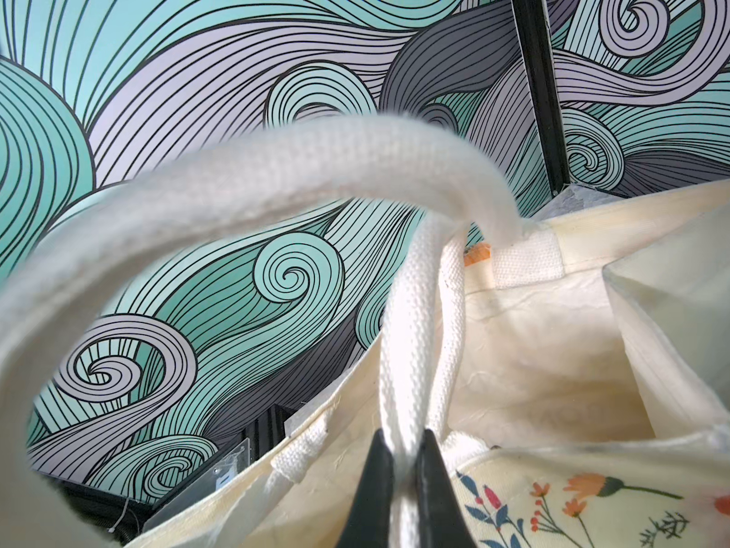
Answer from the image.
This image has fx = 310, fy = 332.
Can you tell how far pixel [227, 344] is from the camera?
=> ~0.555m.
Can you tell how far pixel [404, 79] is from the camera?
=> ~0.459m.
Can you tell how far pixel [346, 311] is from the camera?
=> ~0.603m.
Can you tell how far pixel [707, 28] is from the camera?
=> ~0.297m.
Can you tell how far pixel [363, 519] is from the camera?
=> ~0.062m.
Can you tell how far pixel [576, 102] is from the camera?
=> ~0.491m.
